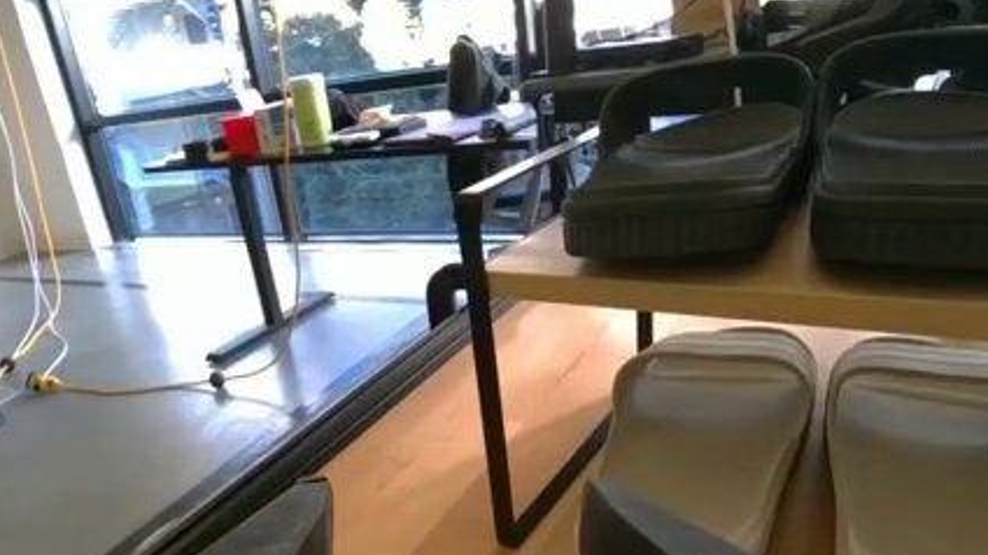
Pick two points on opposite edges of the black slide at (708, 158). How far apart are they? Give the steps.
Real size: about 7.7 cm
Edges: (600, 158), (805, 158)
Apparent size = 805 - 600 = 205 px
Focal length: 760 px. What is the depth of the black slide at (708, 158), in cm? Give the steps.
Depth = focal length * real size / apparent size = 760 * 7.7 / 205 = 28.5 cm
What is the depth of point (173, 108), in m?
4.474
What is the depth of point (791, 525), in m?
0.349
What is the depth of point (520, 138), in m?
2.091
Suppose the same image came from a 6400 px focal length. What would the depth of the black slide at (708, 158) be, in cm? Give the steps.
Depth = focal length * real size / apparent size = 6400 * 7.7 / 205 = 240.4 cm
